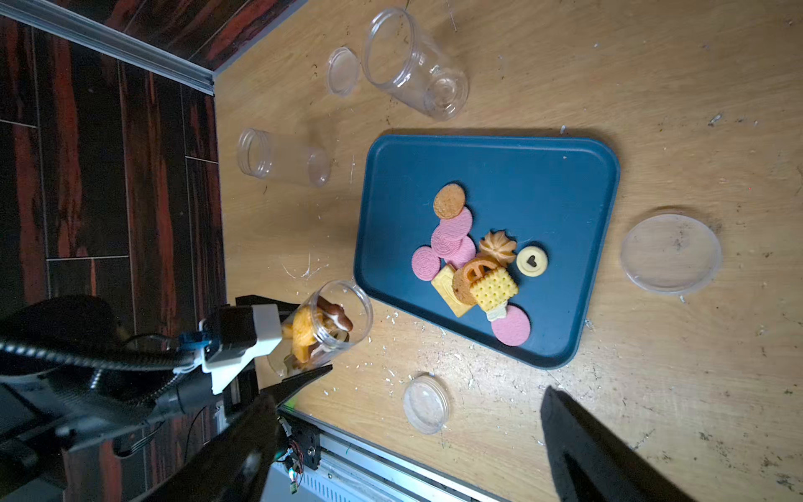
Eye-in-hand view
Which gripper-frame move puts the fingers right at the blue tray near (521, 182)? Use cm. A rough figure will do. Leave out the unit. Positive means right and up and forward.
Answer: [+12, +1, +24]
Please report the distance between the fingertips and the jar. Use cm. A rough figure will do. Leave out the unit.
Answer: 18
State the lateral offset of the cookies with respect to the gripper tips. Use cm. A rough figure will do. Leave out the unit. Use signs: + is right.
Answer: +7
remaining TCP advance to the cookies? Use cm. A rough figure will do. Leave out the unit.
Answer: 21
